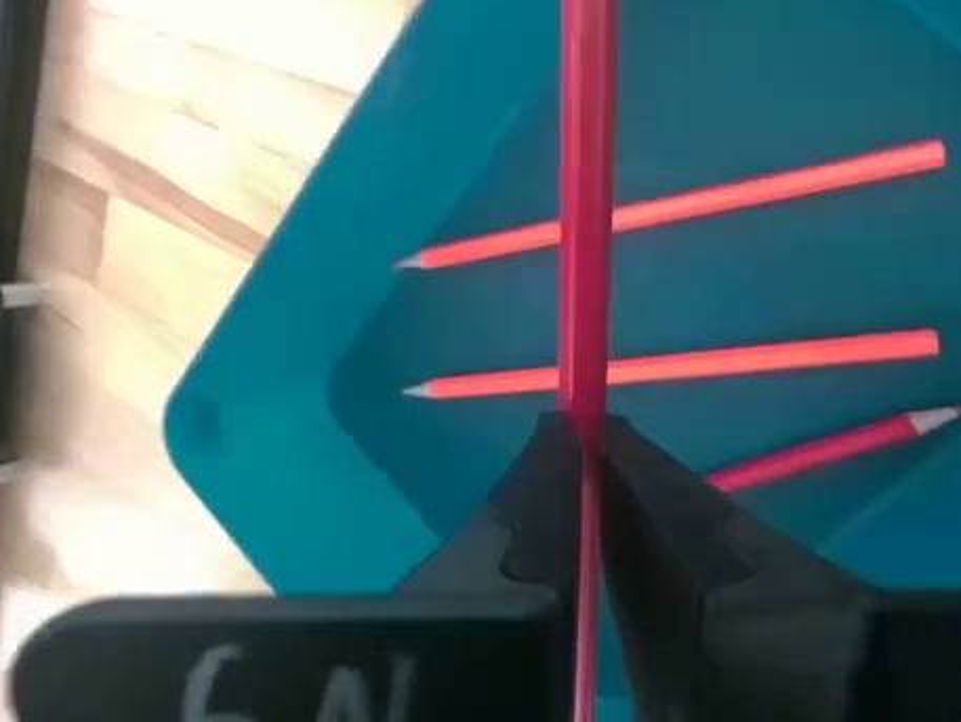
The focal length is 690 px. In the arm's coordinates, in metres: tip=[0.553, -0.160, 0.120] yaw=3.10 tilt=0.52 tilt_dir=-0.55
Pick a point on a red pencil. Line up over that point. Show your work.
Red pencil: at (903, 428)
Where the gripper would land: (728, 362)
Gap right in the image ≈ 0.051 m
Gap up in the image ≈ -0.016 m
Image right, in the arm's axes = (cos(yaw), sin(yaw)) = (cos(3.10), sin(3.10)) = (-0.999, 0.042)
Image up, in the arm's axes = (-sin(yaw), cos(yaw)) = (-0.042, -0.999)
Move = gap right × image right + gap up × image up = 0.051 × (-0.999, 0.042) + (-0.016) × (-0.042, -0.999) = (-0.050, 0.018) m
Target = tip + move = (0.553, -0.160) + (-0.050, 0.018) = (0.503, -0.142) m
Length of the move = √((-0.050)² + 0.018²) = 0.053 m
Lined up already (within 0.02 m)? 0.053 ≥ 0.02, so no
